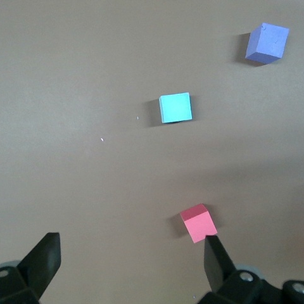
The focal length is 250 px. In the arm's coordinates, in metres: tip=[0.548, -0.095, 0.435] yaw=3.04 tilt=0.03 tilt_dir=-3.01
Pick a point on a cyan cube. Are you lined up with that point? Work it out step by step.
Cyan cube: at (175, 107)
Spot straight below the gripper: (139, 165)
Error right in the image ~ 0.083 m
Error up in the image ~ 0.132 m
Image right, in the arm's axes = (cos(yaw), sin(yaw)) = (cos(3.04), sin(3.04)) = (-0.995, 0.101)
Image up, in the arm's axes = (-sin(yaw), cos(yaw)) = (-0.101, -0.995)
Move = error right * image right + error up * image up = 0.083 * (-0.995, 0.101) + 0.132 * (-0.101, -0.995) = (-0.096, -0.123) m
New position = tip + move = (0.548, -0.095) + (-0.096, -0.123) = (0.452, -0.218) m
Distance to move = sqrt((-0.096)**2 + (-0.123)**2) = 0.156 m
Lined up (within 0.02 m)? 0.156 >= 0.02, so no
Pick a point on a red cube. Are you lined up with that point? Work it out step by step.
Red cube: at (198, 223)
Spot straight below the gripper: (139, 165)
Error right in the image ~ 0.134 m
Error up in the image ~ -0.132 m
Image right, in the arm's axes = (cos(yaw), sin(yaw)) = (cos(3.04), sin(3.04)) = (-0.995, 0.101)
Image up, in the arm's axes = (-sin(yaw), cos(yaw)) = (-0.101, -0.995)
Move = error right * image right + error up * image up = 0.134 * (-0.995, 0.101) + (-0.132) * (-0.101, -0.995) = (-0.120, 0.145) m
New position = tip + move = (0.548, -0.095) + (-0.120, 0.145) = (0.428, 0.050) m
Distance to move = sqrt((-0.120)**2 + 0.145**2) = 0.188 m
Lined up (within 0.02 m)? 0.188 >= 0.02, so no
